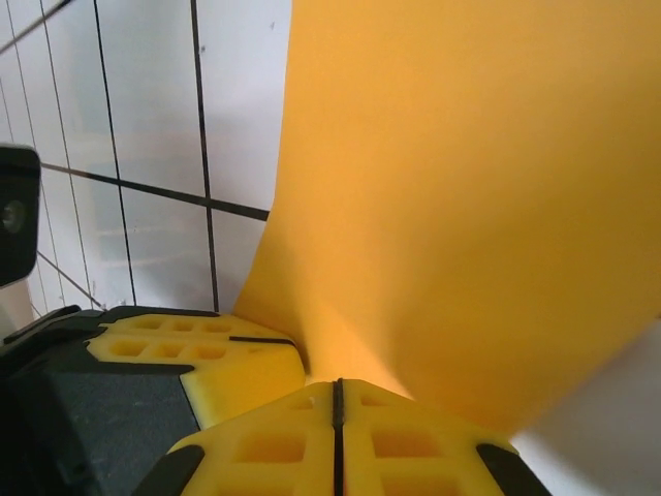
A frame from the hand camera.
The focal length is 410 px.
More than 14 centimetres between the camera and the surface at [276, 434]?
no
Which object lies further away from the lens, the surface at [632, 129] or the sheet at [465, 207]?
the sheet at [465, 207]
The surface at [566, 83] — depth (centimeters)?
approximately 7.0 centimetres
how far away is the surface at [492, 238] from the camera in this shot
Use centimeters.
approximately 8.5 centimetres
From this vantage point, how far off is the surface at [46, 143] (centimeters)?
approximately 32.9 centimetres
